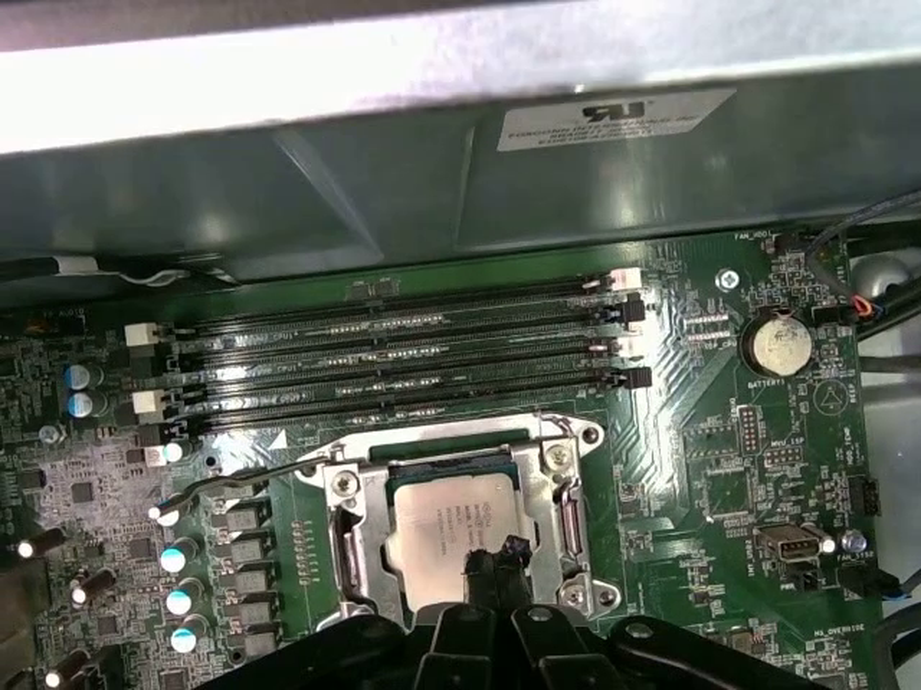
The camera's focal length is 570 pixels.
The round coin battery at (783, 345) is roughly two centimetres across.
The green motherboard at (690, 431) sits nineteen centimetres from the camera.
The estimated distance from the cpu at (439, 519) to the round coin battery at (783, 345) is thirteen centimetres.
